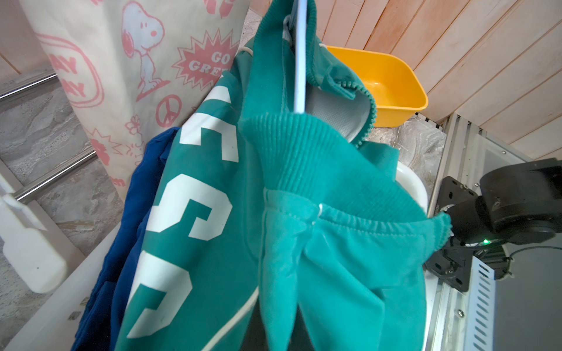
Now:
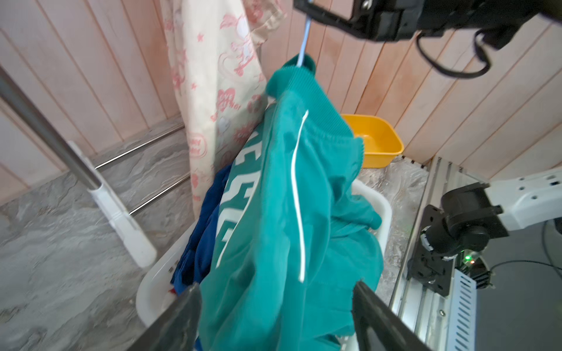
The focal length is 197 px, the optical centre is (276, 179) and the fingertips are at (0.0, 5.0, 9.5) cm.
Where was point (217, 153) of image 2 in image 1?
[141, 98]
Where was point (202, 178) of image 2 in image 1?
[116, 148]
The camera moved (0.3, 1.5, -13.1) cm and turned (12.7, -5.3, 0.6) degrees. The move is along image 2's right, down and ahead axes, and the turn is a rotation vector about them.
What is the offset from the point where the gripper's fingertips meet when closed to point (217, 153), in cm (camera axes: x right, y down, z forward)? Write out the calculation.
Same point in image 1: (141, 98)
Lens distortion: small
Without the rotation = (141, 98) rotated by (-12.7, 5.3, -0.6) degrees = (173, 150)
Parallax in x = 173 - 217 = -44 px
Pixels from centre = 173 - 276 = -103 px
Depth = (focal length · move right - pixels from centre · move ahead) / parallax = (197 · 0.3 - (-103) · (-13.1)) / (-44) = (59.1 - 1349.3) / (-44) = -1290.2 / (-44) = 29.3 cm
Right of the camera ≈ -8.7 cm
Down from the camera ≈ -3.6 cm
From the fingertips = (right, down, depth) - fingertips = (-8.7, -3.6, 29.3) - (0.0, 5.0, 9.5) = (-8.7, -8.6, 19.8) cm
Would closing now pinch that exact spot? no
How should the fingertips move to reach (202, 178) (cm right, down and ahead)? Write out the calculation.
Same point in image 1: (116, 148)
Lens distortion: small
Without the rotation = (116, 148) rotated by (-12.7, 5.3, -0.6) degrees = (145, 194)
Parallax in x = 145 - 202 = -57 px
Pixels from centre = 145 - 276 = -131 px
Depth = (focal length · move right - pixels from centre · move ahead) / parallax = (197 · 0.3 - (-131) · (-13.1)) / (-57) = (59.1 - 1716.1) / (-57) = -1657 / (-57) = 29.1 cm
Right of the camera = (x - centre x) · depth / focal length = (202 - 276) · 29.1 / 197 = -10.9 cm
Down from the camera = (y - centre y) · depth / focal length = (178 - 179) · 29.1 / 197 = -0.1 cm
From the fingertips = (right, down, depth) - fingertips = (-10.9, -0.1, 29.1) - (0.0, 5.0, 9.5) = (-10.9, -5.1, 19.6) cm
Would closing now pinch that exact spot? no
